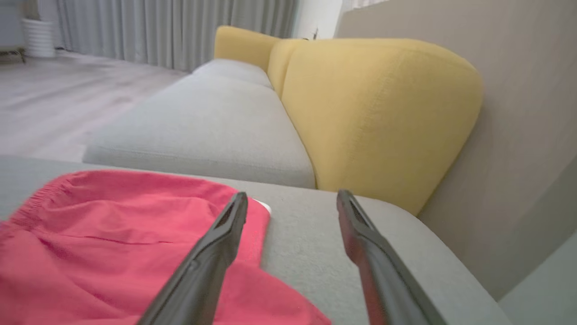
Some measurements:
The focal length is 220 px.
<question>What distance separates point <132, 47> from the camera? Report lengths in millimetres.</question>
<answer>Around 2901 millimetres.</answer>
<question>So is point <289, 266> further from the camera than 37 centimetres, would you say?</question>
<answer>No.</answer>
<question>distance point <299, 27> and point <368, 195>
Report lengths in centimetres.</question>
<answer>Around 280.0 centimetres.</answer>
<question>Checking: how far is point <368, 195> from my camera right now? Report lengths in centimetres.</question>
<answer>Around 56.7 centimetres.</answer>
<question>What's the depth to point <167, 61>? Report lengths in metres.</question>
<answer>Around 3.062 metres.</answer>
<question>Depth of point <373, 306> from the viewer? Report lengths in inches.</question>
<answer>Around 2.6 inches.</answer>
